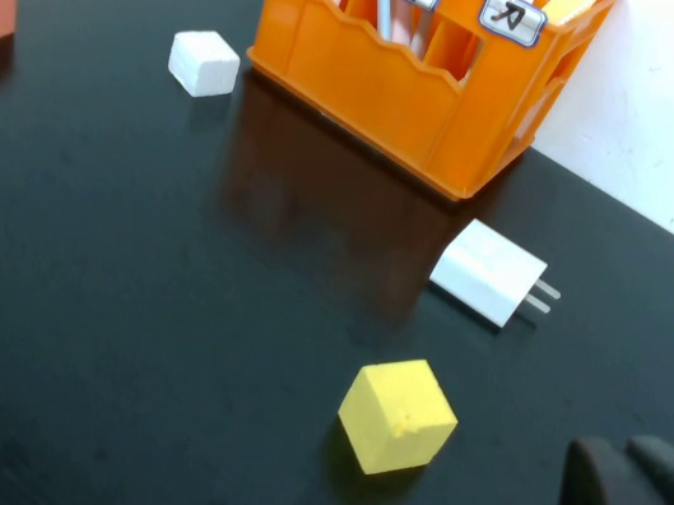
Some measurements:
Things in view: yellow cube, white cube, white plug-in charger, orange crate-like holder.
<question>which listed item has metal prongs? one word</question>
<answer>Charger</answer>
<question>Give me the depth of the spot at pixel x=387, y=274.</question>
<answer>45.4 cm, roughly.</answer>
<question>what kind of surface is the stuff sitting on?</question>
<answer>It's a dark, slightly glossy tabletop.</answer>
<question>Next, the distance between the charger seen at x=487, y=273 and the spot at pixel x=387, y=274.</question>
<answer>Looks like 5.7 cm.</answer>
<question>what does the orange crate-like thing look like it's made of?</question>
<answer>It looks like it's made of plastic.</answer>
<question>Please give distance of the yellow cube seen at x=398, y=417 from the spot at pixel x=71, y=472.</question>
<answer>Straight line: 13.5 cm.</answer>
